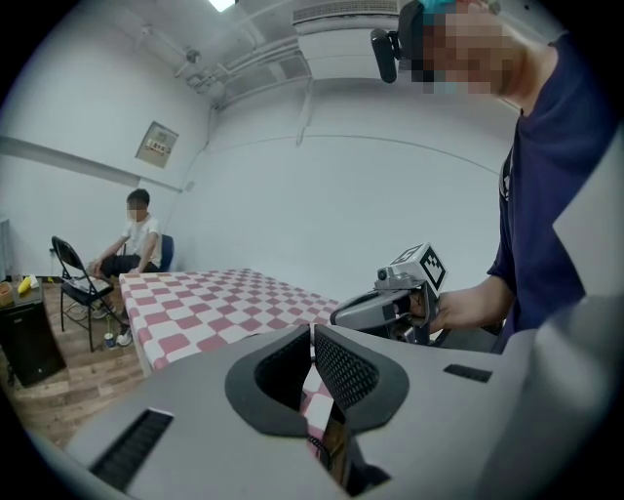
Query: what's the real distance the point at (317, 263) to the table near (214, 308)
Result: 753mm.
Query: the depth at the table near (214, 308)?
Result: 530mm.
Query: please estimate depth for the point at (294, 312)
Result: 709mm.
